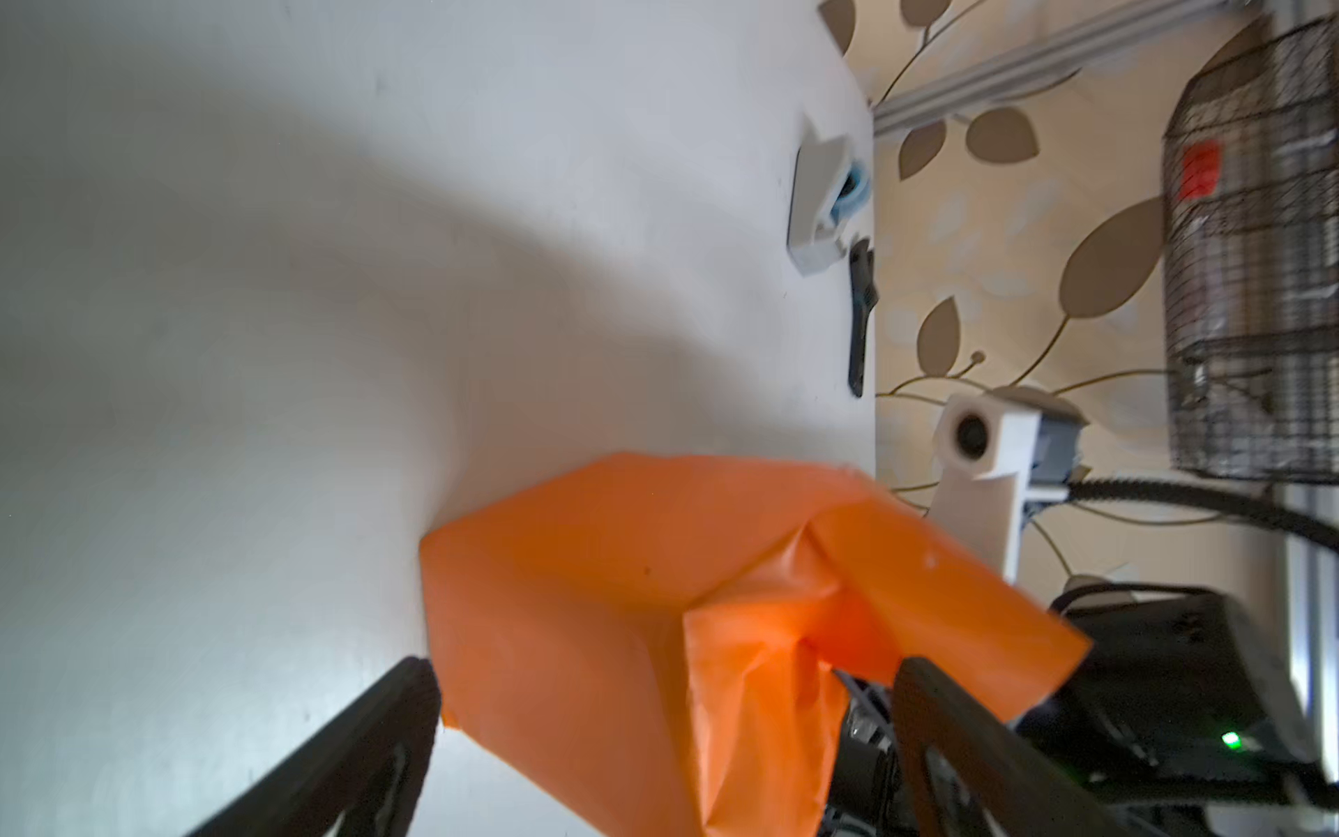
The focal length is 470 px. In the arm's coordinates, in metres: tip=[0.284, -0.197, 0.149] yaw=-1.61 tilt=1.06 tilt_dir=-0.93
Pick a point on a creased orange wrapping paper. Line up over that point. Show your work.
Creased orange wrapping paper: at (653, 602)
Where the gripper would land: (382, 591)
Gap right in the image: about 0.016 m
Gap up in the image: about 0.009 m, after correcting for the viewing angle (in raw pixels, the point is below the landing spot)
Image right, in the arm's axes = (cos(yaw), sin(yaw)) = (cos(-1.61), sin(-1.61)) = (-0.039, -0.999)
Image up, in the arm's axes = (-sin(yaw), cos(yaw)) = (0.999, -0.039)
Move = gap right * image right + gap up * image up = 0.016 * (-0.039, -0.999) + 0.009 * (0.999, -0.039) = (0.008, -0.016) m
Goal = tip + move = (0.284, -0.197) + (0.008, -0.016) = (0.292, -0.213) m
Distance to move = sqrt(0.008^2 + (-0.016)^2) = 0.018 m
Lined up already (within 0.02 m)? 0.018 < 0.02, so yes
